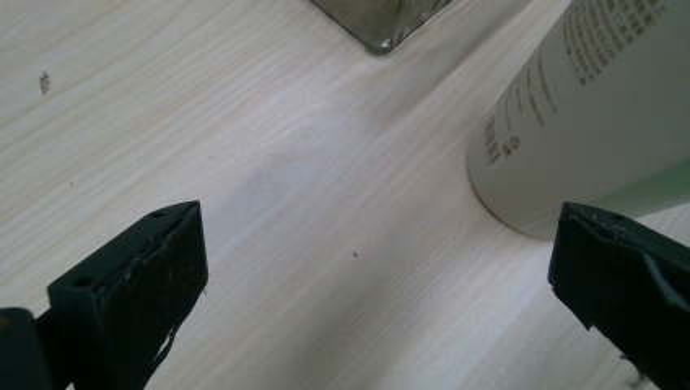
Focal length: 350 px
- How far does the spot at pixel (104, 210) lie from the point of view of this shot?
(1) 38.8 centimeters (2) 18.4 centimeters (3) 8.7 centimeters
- 2
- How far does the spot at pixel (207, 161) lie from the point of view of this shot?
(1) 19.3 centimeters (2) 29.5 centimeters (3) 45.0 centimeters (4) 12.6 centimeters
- 1
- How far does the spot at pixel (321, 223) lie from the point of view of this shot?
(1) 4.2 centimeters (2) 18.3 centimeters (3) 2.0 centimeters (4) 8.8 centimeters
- 2
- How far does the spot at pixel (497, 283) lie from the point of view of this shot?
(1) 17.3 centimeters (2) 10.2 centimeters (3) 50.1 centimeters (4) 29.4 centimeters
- 1
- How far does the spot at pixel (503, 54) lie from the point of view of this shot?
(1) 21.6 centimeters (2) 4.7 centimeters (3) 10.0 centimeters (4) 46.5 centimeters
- 1
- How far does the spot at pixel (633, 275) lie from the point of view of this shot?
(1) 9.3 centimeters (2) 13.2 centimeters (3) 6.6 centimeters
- 3
